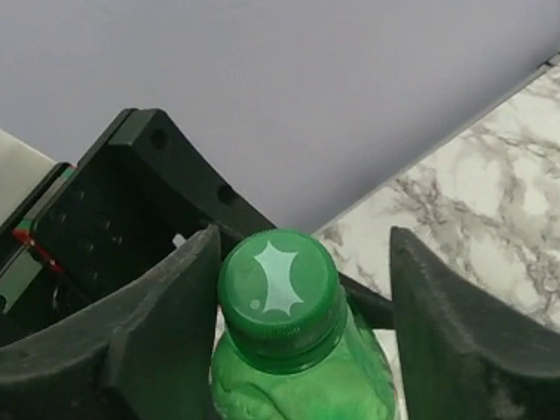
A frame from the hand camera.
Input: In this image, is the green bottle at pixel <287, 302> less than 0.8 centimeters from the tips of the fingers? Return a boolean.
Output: False
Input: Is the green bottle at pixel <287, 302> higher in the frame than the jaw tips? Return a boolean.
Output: False
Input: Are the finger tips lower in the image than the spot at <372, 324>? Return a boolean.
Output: False
